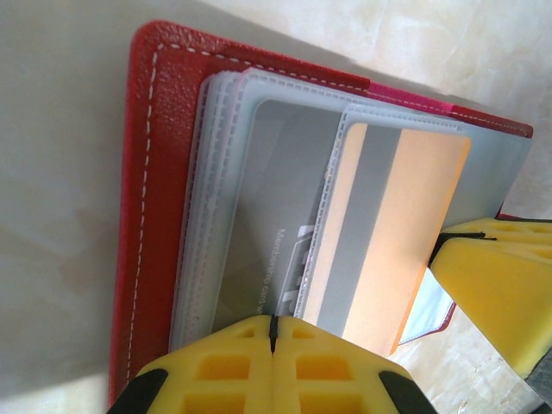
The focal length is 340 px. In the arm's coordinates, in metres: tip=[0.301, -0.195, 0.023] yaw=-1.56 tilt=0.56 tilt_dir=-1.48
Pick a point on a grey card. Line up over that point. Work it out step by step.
Grey card: pixel (276, 191)
Where the gripper would land: (252, 309)
Offset right in the picture ≈ -0.001 m
Offset up in the picture ≈ 0.043 m
Picture right, in the arm's axes = (cos(yaw), sin(yaw)) = (cos(-1.56), sin(-1.56)) = (0.011, -1.000)
Picture up, in the arm's axes = (-sin(yaw), cos(yaw)) = (1.000, 0.011)
Move = offset right × picture right + offset up × picture up = -0.001 × (0.011, -1.000) + 0.043 × (1.000, 0.011) = (0.043, 0.001) m
Goal = tip + move = (0.301, -0.195) + (0.043, 0.001) = (0.344, -0.194) m
Length of the move = √(0.043² + 0.001²) = 0.043 m
Lined up to begin with (within 0.02 m)? 0.043 ≥ 0.02, so no
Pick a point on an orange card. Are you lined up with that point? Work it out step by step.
Orange card: pixel (405, 234)
Where the gripper would land: (252, 309)
Offset right in the picture ≈ 0.047 m
Offset up in the picture ≈ 0.019 m
Picture right, in the arm's axes = (cos(yaw), sin(yaw)) = (cos(-1.56), sin(-1.56)) = (0.011, -1.000)
Picture up, in the arm's axes = (-sin(yaw), cos(yaw)) = (1.000, 0.011)
Move = offset right × picture right + offset up × picture up = 0.047 × (0.011, -1.000) + 0.019 × (1.000, 0.011) = (0.020, -0.047) m
Goal = tip + move = (0.301, -0.195) + (0.020, -0.047) = (0.321, -0.242) m
Length of the move = √(0.020² + (-0.047)²) = 0.051 m
Lined up (within 0.02 m)? 0.051 ≥ 0.02, so no
